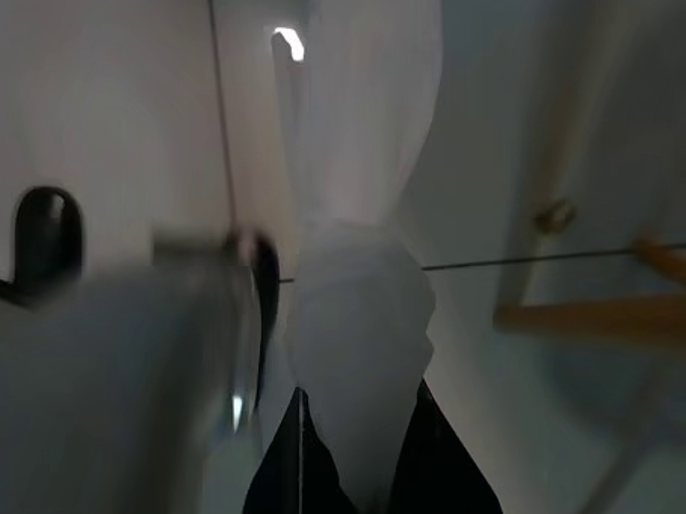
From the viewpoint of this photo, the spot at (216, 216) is 25 in away.
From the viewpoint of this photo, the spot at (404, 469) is 3 in away.
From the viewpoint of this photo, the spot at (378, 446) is 3 in away.
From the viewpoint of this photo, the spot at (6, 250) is 24 in away.
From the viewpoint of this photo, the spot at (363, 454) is 3 in away.
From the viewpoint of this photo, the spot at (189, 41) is 25 in away.
